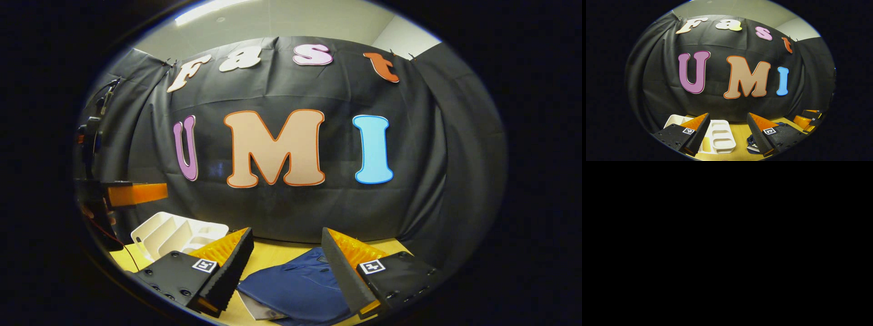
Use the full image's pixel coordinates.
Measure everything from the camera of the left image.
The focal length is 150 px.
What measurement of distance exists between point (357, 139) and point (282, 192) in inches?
13.08

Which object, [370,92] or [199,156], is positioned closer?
[370,92]

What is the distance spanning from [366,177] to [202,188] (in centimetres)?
66.3

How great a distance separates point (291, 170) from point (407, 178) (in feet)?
1.507

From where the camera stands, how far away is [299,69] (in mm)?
433

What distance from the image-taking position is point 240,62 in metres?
0.449

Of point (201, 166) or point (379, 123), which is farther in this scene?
point (201, 166)

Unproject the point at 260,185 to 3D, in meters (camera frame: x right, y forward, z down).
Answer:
(-0.110, 0.503, 0.072)

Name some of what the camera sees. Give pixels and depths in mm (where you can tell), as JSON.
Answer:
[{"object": "table", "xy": [273, 251], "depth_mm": 505}, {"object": "dark blue schoolbag", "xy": [295, 285]}, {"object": "bookshelf", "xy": [177, 229], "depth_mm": 324}]

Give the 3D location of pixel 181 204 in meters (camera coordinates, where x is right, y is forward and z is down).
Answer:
(-0.598, 0.595, 0.237)

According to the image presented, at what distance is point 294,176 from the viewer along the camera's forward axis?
48.2cm

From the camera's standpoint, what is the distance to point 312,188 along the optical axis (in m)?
0.488

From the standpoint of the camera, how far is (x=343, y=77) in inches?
16.55

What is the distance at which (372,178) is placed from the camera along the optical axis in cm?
45.5

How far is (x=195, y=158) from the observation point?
50.4cm

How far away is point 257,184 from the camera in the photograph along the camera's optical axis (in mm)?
504

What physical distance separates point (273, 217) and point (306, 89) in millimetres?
552
